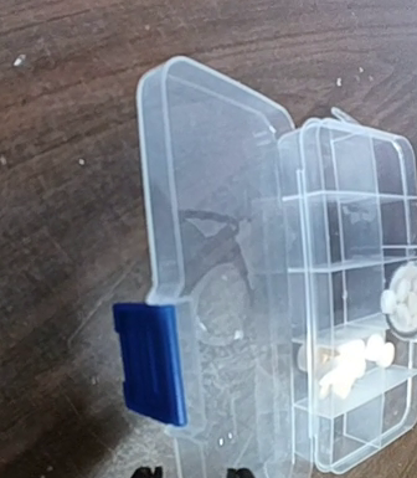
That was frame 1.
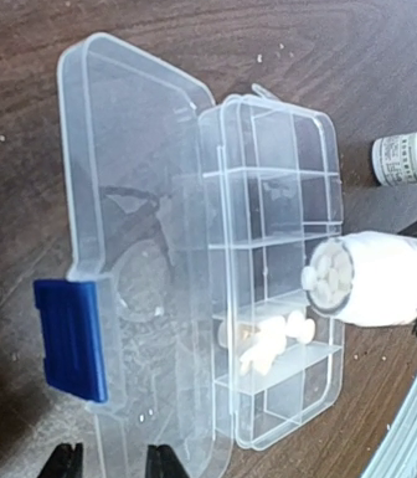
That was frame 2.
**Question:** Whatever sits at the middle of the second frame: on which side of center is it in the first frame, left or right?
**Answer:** right

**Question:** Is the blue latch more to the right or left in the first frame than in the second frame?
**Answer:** right

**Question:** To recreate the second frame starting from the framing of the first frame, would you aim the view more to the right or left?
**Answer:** right

